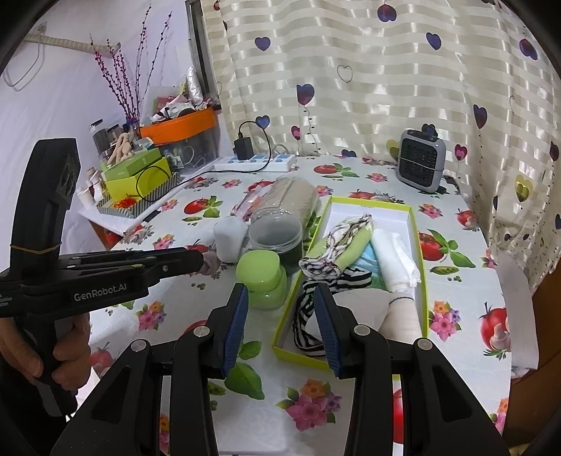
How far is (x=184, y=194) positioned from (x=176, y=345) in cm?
57.8

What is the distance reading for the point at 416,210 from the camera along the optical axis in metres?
0.371

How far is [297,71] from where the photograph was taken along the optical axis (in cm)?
47.7

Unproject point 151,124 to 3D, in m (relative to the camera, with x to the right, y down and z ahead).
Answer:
(-0.466, -0.405, 0.610)

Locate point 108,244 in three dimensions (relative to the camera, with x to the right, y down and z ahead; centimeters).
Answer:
(-94.6, 5.0, 91.7)

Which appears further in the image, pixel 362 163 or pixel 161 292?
pixel 362 163

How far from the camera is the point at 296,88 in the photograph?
0.518 metres

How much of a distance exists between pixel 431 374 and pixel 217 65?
0.832m

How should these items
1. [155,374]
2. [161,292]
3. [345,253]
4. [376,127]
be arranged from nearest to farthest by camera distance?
1. [155,374]
2. [345,253]
3. [161,292]
4. [376,127]

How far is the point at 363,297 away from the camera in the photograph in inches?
6.94

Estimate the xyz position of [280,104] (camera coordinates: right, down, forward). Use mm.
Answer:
(3, -402, 578)

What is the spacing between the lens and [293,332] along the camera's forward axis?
21.6 centimetres

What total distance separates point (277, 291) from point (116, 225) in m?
0.577

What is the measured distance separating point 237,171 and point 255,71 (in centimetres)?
33.2

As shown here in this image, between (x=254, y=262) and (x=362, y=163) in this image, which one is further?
(x=362, y=163)

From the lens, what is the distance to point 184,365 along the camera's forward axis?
0.058 metres

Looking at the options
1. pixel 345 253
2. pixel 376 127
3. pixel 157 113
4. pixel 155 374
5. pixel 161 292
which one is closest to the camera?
pixel 155 374

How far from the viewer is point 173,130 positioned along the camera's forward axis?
0.586 metres

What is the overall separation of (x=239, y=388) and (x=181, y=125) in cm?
70.7

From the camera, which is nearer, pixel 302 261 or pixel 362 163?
pixel 302 261

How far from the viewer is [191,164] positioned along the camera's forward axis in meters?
0.714

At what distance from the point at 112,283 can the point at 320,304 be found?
0.362 ft

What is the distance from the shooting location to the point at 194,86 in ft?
2.023
